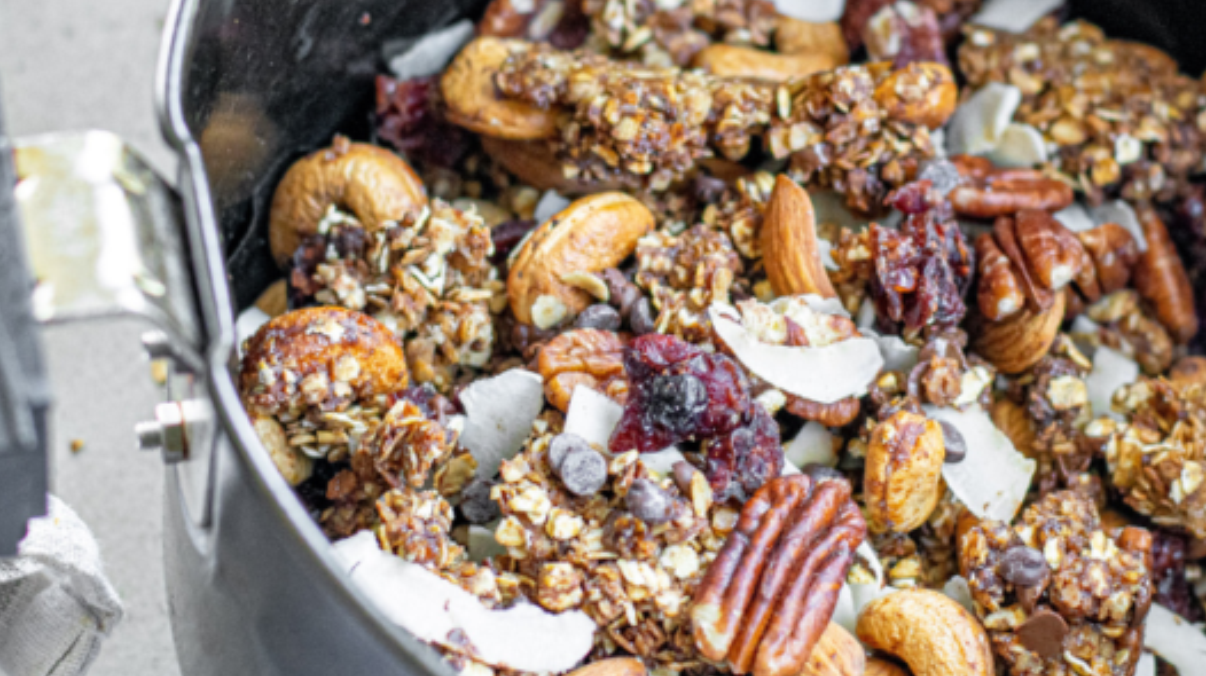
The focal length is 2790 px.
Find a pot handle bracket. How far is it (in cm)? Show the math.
Pixel: (120, 273)
Edge pixels: (56, 136), (207, 521)
Span in the image = sqrt((207 - 56)^2 + (521 - 136)^2) = 414 px
Actual span ≈ 4.7 cm
Distance = focal length * actual span / span in the image = 2790 * 4.7 / 414 = 31.7 cm
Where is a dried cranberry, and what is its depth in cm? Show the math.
Pixel: (920, 264)
Edge pixels: (918, 333), (922, 179)
Span in the image = sqrt((922 - 918)^2 + (333 - 179)^2) = 154 px
Actual span ≈ 2.2 cm
Distance = focal length * actual span / span in the image = 2790 * 2.2 / 154 = 39.9 cm
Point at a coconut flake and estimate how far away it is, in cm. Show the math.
Pixel: (466, 612)
Edge pixels: (333, 546), (583, 658)
Span in the image = sqrt((583 - 333)^2 + (658 - 546)^2) = 274 px
Actual span ≈ 3.5 cm
Distance = focal length * actual span / span in the image = 2790 * 3.5 / 274 = 35.6 cm
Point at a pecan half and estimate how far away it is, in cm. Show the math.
Pixel: (778, 576)
Edge pixels: (730, 667), (831, 477)
Span in the image = sqrt((831 - 730)^2 + (667 - 477)^2) = 215 px
Actual span ≈ 2.8 cm
Distance = focal length * actual span / span in the image = 2790 * 2.8 / 215 = 36.3 cm
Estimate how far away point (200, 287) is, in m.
0.32
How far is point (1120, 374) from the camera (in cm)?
41.1
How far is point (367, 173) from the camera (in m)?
0.40
